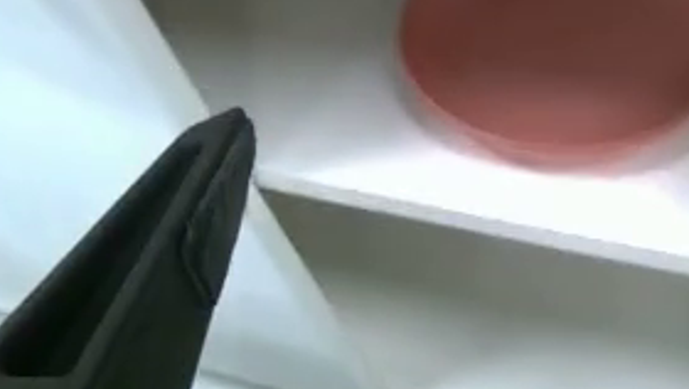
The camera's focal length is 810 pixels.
For this image, determine the depth of pixel (35,116). Give it in centimeters. Just the number.
37.0
At what distance from the camera does pixel (481,365) appear (centimeters)? Just the number.
60.2
does pixel (111,131) sit closer to the lens than pixel (321,375) does
yes
please estimate depth for pixel (508,173)
Give it in centimeters. Just the number.
34.9
What is the distance between the camera and pixel (316,65) (centimeters)? Just the number.
41.5
Give me the range from the camera to pixel (515,158). Give it in centimeters. Just the number.
34.4
Between pixel (111,131) and pixel (321,375), what's the distance (centimeters)? Just the number.
28.7
